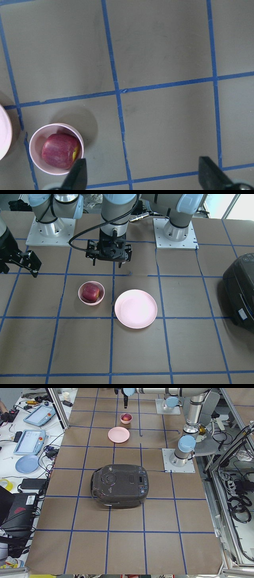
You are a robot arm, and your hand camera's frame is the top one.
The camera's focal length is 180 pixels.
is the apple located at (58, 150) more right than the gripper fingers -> no
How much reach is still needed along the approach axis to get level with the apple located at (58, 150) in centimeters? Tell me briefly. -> About 21.9 centimeters.
